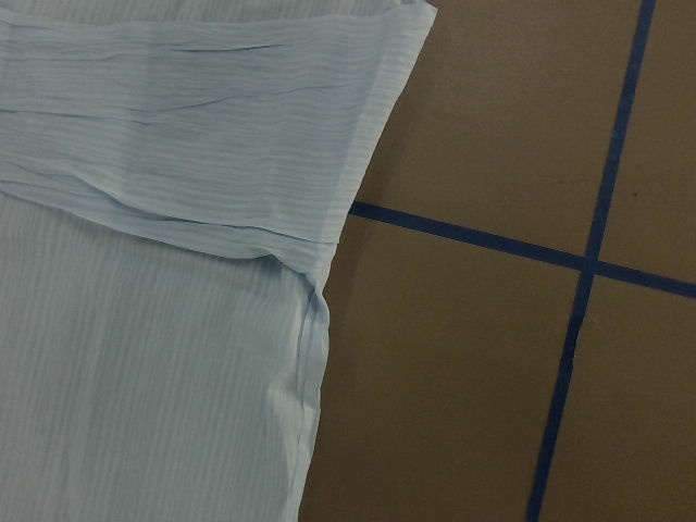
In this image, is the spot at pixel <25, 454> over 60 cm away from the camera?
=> No.
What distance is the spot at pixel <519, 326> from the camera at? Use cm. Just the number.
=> 34.6
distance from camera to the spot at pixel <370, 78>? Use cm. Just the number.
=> 32.8
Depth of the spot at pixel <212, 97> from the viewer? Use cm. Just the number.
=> 33.6
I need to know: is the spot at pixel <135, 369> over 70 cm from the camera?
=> No.
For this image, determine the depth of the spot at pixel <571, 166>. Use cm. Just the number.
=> 35.2
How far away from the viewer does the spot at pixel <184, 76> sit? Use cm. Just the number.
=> 33.5
